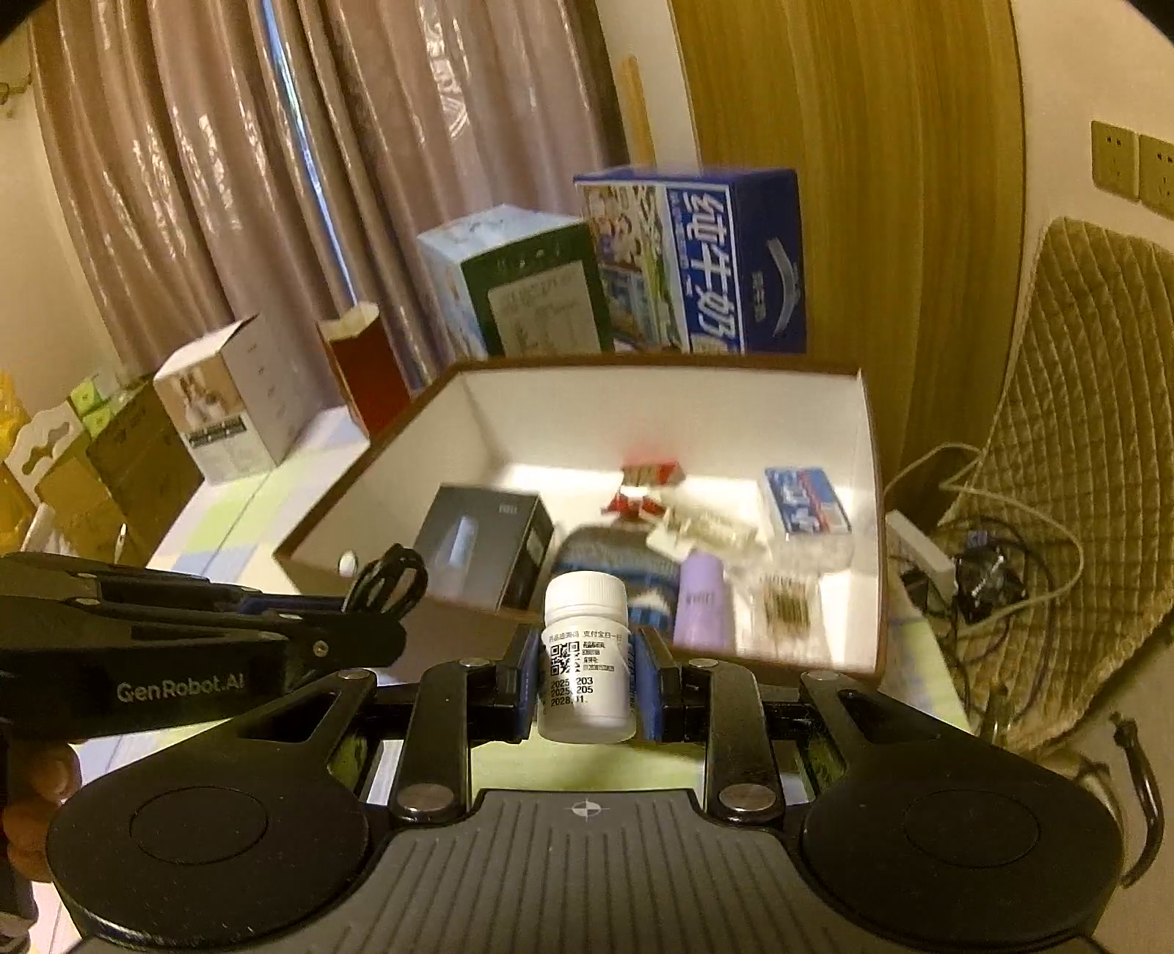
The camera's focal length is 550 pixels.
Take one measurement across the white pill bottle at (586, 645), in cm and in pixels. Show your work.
Actual size ≈ 4.5 cm
Edges: (586, 571), (586, 744)
Size in the image = 744 − 571 = 173 px
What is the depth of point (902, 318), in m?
0.638
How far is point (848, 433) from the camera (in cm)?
37.2
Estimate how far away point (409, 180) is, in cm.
119.1
